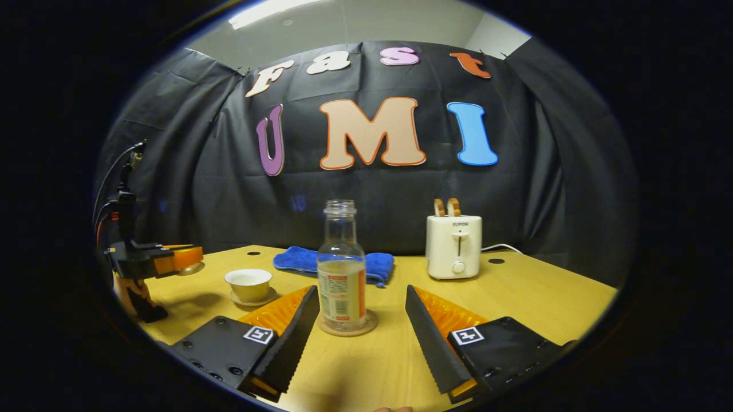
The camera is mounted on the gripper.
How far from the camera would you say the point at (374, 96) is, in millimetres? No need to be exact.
635 millimeters

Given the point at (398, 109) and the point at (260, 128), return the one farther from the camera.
the point at (260, 128)

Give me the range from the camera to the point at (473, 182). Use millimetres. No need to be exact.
588 millimeters

